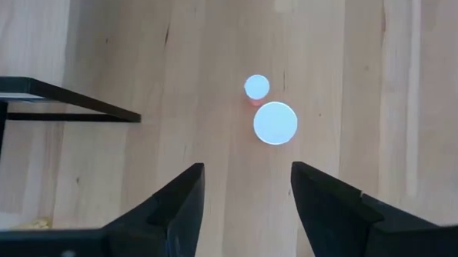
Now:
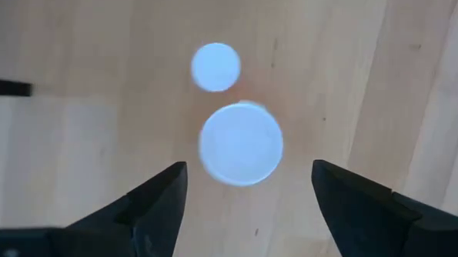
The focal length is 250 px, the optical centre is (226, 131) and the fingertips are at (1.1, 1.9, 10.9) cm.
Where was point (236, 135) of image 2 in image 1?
[273, 117]
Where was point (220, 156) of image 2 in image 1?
[265, 129]
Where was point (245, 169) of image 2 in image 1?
[278, 135]
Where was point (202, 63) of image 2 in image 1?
[250, 84]
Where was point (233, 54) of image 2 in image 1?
[265, 79]
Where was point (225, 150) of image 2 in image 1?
[268, 126]
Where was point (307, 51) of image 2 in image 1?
[303, 75]
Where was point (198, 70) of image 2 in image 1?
[247, 89]
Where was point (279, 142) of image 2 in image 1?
[295, 121]
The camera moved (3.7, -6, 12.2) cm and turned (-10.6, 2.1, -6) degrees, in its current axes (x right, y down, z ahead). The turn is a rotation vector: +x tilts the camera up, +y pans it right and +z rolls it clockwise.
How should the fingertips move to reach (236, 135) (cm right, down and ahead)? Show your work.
Match in image 1: (273, 117)
Lens distortion: small
With the camera's turn undone = (273, 117) rotated by (10.6, -2.1, 6) degrees = (268, 75)
Shift in y = 75 - 135 = -60 px
Pixels from centre = 75 - 131 = -56 px
Depth = (focal length · move down - pixels from centre · move ahead) / shift = (250 · (-6) - (-56) · 12.2) / (-60) = (-1500 - (-683.2)) / (-60) = -816.8 / (-60) = 13.6 cm
Right of the camera = (x - centre x) · depth / focal length = (236 - 226) · 13.6 / 250 = 0.5 cm
Down from the camera = (y - centre y) · depth / focal length = (135 - 131) · 13.6 / 250 = 0.2 cm
Offset = (right, down, depth) - fingertips = (0.5, 0.2, 13.6) - (1.1, 1.9, 10.9) = (-0.6, -1.7, 2.7) cm
Is that point where the fingertips would close? no
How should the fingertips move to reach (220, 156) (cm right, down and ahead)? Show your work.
Match in image 1: (265, 129)
Lens distortion: small
With the camera's turn undone = (265, 129) rotated by (10.6, -2.1, 6) degrees = (259, 86)
Shift in y = 86 - 156 = -70 px
Pixels from centre = 86 - 131 = -45 px
Depth = (focal length · move down - pixels from centre · move ahead) / shift = (250 · (-6) - (-45) · 12.2) / (-70) = (-1500 - (-549)) / (-70) = -951 / (-70) = 13.6 cm
Right of the camera = (x - centre x) · depth / focal length = (220 - 226) · 13.6 / 250 = -0.3 cm
Down from the camera = (y - centre y) · depth / focal length = (156 - 131) · 13.6 / 250 = 1.4 cm
Offset = (right, down, depth) - fingertips = (-0.3, 1.4, 13.6) - (1.1, 1.9, 10.9) = (-1.4, -0.5, 2.7) cm
Is that point where the fingertips would close? no
